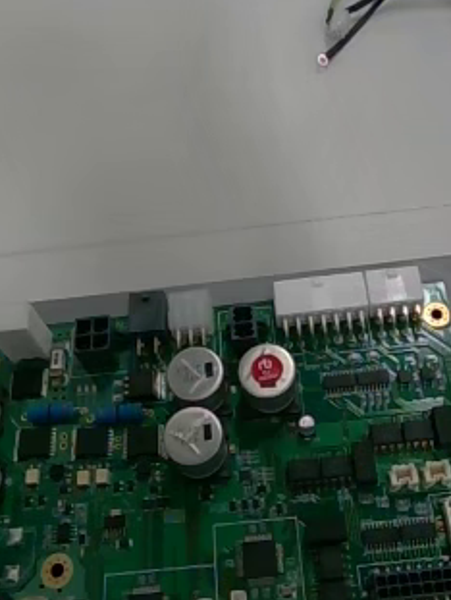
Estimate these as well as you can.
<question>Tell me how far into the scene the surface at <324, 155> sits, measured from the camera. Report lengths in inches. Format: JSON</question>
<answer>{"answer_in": 18.9}</answer>
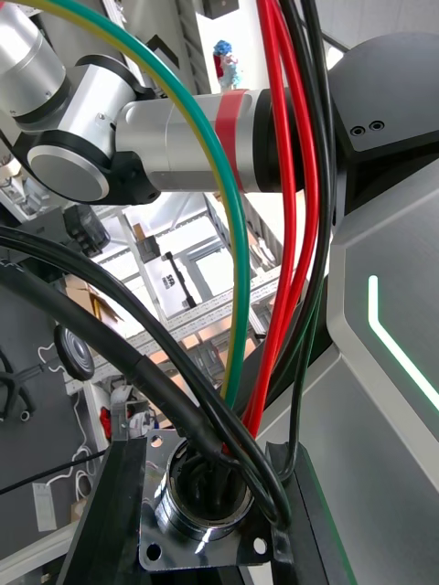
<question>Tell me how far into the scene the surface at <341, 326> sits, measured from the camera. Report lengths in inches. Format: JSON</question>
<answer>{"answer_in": 6.2}</answer>
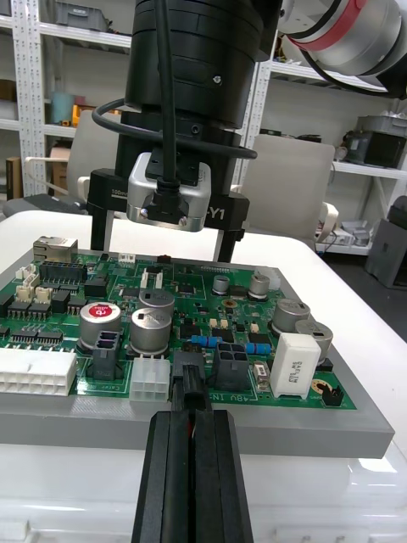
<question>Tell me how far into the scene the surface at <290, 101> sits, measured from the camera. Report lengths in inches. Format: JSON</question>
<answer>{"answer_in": 108.8}</answer>
